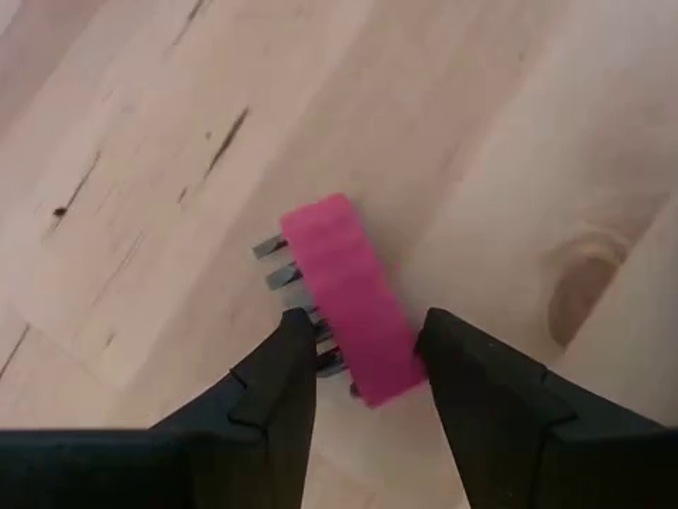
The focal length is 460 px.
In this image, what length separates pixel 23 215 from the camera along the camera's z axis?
12.1cm

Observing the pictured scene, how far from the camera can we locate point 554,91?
0.108 meters

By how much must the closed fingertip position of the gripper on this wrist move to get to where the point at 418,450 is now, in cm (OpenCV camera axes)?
(1.1, 2.7, 0.1)

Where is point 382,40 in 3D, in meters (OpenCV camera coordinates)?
(0.011, -0.053, 0.113)

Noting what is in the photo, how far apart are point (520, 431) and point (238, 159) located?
0.287ft

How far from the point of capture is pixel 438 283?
4.35 inches

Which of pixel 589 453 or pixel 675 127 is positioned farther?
pixel 675 127

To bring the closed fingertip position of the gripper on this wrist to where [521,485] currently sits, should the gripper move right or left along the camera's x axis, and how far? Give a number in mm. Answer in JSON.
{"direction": "right", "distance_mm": 18}

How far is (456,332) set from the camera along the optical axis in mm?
93

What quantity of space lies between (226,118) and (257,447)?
86mm

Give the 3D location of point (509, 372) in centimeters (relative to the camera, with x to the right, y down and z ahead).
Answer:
(2.8, 1.9, 7.5)

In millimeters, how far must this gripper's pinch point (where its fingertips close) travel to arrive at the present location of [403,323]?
11

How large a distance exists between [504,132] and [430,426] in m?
0.073

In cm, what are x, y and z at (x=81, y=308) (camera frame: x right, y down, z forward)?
(-6.8, 1.4, 11.9)

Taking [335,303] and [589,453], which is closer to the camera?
[589,453]

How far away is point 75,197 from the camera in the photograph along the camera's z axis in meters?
0.120

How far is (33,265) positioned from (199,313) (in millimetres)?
48

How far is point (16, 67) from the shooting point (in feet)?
0.399

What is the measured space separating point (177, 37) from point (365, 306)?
0.084 m

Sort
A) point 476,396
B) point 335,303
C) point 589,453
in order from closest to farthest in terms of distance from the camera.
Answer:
1. point 589,453
2. point 476,396
3. point 335,303

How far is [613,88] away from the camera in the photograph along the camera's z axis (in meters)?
0.107

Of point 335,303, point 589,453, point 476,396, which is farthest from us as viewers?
point 335,303

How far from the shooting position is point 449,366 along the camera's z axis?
0.090 meters

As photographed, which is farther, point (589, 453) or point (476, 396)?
point (476, 396)

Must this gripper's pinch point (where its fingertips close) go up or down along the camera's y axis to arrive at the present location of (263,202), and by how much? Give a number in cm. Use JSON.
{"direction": "up", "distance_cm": 3.3}

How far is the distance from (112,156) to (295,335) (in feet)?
0.236

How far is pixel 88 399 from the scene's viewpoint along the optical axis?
0.119 meters
